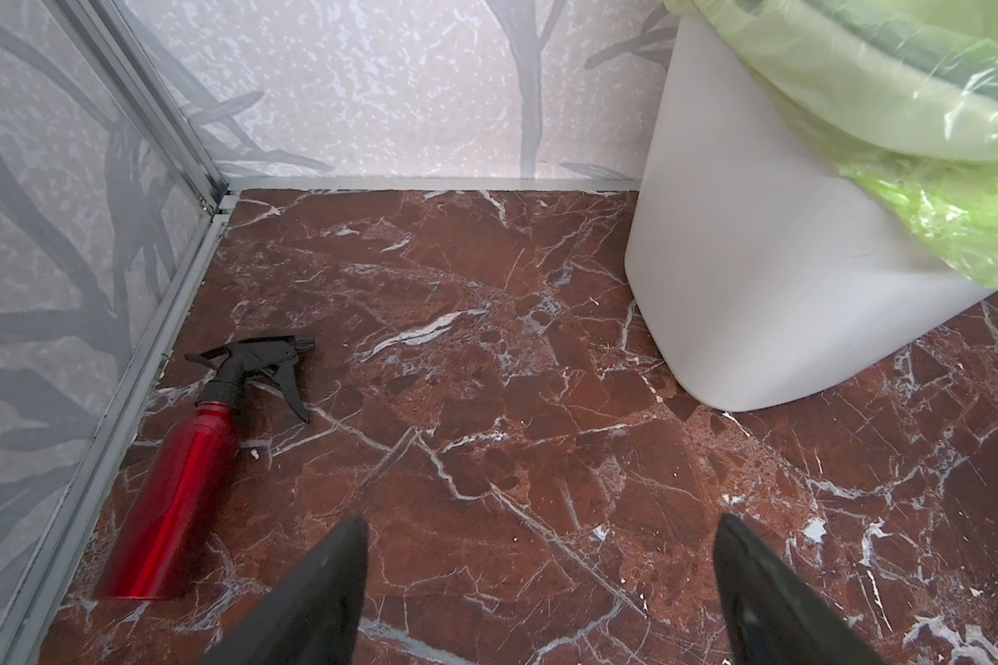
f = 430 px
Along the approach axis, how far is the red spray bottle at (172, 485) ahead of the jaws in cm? 15.0 cm.
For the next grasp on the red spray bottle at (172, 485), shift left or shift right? Left.
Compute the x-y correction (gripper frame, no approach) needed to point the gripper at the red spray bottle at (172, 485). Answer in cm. 24.7 cm to the left, 15.1 cm down.
